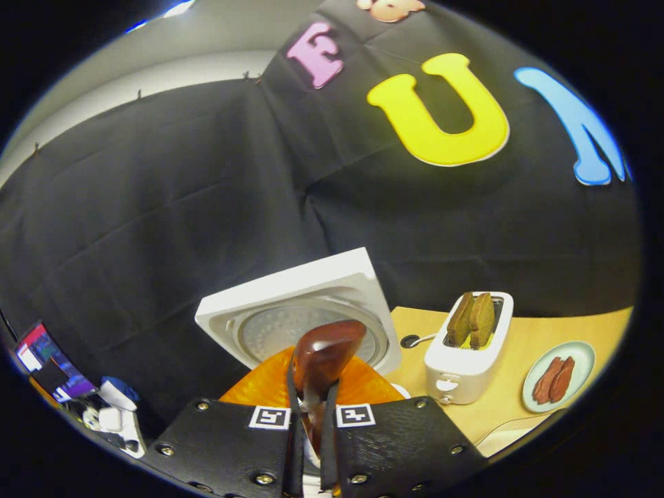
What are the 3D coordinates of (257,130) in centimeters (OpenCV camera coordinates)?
(-26.9, -51.6, 70.0)

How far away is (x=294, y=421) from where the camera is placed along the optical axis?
5.8 centimetres

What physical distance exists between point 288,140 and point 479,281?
0.78 meters

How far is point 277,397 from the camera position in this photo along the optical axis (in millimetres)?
76

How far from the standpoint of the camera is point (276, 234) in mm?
807

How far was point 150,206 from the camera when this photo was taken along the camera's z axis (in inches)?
24.32

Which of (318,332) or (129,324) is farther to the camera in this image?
(129,324)

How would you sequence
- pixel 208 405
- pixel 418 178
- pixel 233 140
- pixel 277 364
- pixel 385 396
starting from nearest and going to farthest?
pixel 208 405, pixel 385 396, pixel 277 364, pixel 418 178, pixel 233 140

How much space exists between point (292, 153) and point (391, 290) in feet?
2.05

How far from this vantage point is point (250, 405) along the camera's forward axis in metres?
0.06

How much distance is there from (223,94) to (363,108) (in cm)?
75.8

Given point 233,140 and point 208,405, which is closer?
point 208,405

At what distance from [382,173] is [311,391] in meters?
0.56

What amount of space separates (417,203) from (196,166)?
840 millimetres

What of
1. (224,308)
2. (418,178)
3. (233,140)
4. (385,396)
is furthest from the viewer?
(233,140)

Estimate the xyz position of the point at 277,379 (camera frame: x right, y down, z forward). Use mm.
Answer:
(-26, 75, 92)

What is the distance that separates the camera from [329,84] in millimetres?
492

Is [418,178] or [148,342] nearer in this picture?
[418,178]

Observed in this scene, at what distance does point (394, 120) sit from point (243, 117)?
634mm

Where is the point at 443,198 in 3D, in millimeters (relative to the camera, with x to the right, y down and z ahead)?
(256, -130, 450)

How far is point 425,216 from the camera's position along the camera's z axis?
50.8cm

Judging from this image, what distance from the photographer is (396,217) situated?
0.57 m

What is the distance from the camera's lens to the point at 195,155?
0.73 metres
